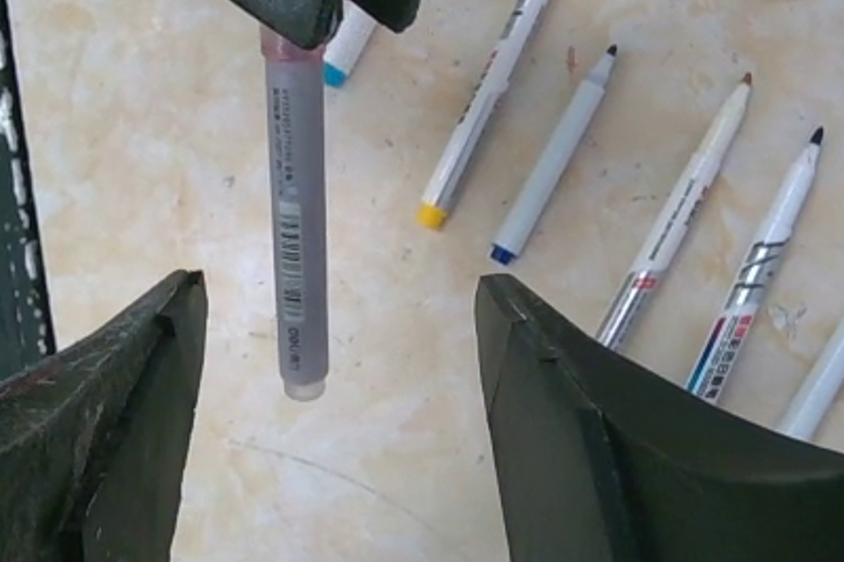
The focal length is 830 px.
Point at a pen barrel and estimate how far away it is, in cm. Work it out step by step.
Location: (293, 70)
Edge pixels: (271, 216), (326, 214)
Size in pixels = sqrt((326 - 271)^2 + (216 - 214)^2) = 55 px
Physical size ≈ 1.1 cm
Depth = focal length * physical size / size in pixels = 830 * 1.1 / 55 = 16.6 cm
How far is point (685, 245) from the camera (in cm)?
28.2
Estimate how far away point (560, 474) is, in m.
0.093
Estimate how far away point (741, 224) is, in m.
0.279
